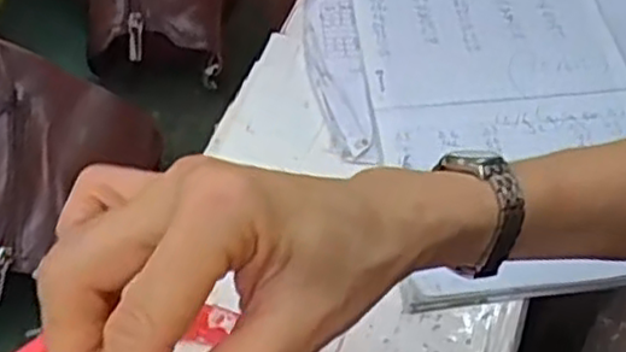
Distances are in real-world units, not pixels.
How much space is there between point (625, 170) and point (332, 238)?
157 millimetres

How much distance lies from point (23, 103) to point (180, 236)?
346mm

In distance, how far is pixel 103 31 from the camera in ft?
2.085

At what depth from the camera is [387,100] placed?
590 mm

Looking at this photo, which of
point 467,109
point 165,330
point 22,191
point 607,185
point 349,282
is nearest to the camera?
point 165,330

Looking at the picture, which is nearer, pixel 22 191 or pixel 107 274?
pixel 107 274

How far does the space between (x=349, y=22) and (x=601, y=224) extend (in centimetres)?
34.5

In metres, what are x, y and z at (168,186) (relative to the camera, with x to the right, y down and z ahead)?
(-0.045, 0.003, 0.265)

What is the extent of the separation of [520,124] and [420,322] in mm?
172

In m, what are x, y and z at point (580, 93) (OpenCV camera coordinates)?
(0.204, -0.063, 0.593)

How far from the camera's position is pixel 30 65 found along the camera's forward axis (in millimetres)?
566

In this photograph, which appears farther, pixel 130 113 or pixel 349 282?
pixel 130 113

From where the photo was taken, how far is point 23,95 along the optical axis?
558 mm

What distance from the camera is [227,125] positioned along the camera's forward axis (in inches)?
23.15

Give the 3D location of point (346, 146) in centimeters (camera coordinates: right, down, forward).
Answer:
(2.5, -2.1, 57.4)

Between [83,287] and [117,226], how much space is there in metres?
0.021

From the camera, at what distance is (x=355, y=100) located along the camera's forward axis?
594mm

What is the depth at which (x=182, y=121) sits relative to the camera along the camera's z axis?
0.641 metres

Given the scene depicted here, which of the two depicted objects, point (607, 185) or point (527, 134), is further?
point (527, 134)

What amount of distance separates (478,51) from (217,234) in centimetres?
42.2

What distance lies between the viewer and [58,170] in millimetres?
533

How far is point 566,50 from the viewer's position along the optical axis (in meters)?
0.615

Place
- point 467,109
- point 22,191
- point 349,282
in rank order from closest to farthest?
point 349,282 < point 22,191 < point 467,109
